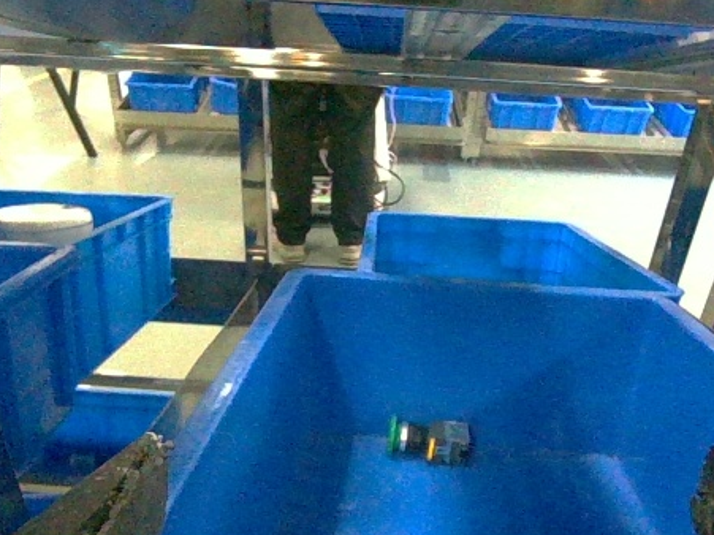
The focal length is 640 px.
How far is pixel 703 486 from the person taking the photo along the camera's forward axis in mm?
95

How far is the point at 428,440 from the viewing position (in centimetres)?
59.5

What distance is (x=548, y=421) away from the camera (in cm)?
60.2

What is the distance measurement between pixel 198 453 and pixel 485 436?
381 millimetres

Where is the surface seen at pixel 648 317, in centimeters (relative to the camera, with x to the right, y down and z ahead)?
(26.5, 4.5, 56.5)

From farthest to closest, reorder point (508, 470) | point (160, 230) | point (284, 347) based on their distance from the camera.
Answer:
1. point (160, 230)
2. point (508, 470)
3. point (284, 347)

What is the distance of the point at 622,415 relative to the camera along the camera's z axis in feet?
1.929

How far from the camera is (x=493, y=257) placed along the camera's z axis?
102.7cm

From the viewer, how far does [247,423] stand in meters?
0.381

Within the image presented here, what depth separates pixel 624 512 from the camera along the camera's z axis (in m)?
0.521

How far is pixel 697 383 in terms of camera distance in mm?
471

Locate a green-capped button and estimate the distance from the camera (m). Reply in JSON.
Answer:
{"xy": [428, 439], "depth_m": 0.597}

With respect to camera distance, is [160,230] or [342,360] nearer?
[342,360]

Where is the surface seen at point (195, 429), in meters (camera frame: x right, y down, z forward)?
(-0.081, 0.082, 0.315)

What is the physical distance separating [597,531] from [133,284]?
0.646 meters

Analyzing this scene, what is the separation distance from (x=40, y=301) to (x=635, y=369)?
1.800ft

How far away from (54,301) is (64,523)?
1.908 ft

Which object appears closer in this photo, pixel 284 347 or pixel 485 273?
pixel 284 347
